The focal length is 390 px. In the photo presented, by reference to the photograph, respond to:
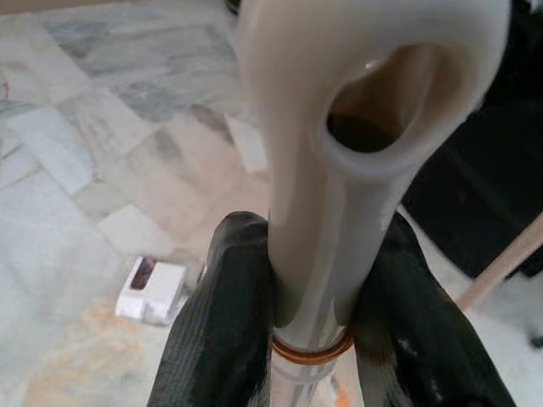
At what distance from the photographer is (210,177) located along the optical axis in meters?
1.063

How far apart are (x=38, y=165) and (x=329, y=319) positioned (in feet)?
3.717

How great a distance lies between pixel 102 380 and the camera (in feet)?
2.405

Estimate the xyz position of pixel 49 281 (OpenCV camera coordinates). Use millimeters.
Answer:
(-480, 168, 843)

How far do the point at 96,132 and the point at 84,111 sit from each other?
101mm

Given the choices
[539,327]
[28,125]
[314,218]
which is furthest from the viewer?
[28,125]

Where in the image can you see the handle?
[350,184]

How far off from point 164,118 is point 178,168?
0.212m

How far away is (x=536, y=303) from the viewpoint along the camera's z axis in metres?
0.949

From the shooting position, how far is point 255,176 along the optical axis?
1.085 m

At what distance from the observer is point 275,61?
0.066 meters

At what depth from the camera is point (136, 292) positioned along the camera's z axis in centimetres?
82.7

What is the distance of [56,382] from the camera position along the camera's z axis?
0.724 metres

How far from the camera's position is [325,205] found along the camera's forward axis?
0.197 feet

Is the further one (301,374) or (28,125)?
(28,125)

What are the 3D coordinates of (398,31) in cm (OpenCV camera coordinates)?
(2.0, -2.7, 6.1)

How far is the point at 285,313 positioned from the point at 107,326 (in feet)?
2.708

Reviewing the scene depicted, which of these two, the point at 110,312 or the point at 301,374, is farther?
the point at 110,312
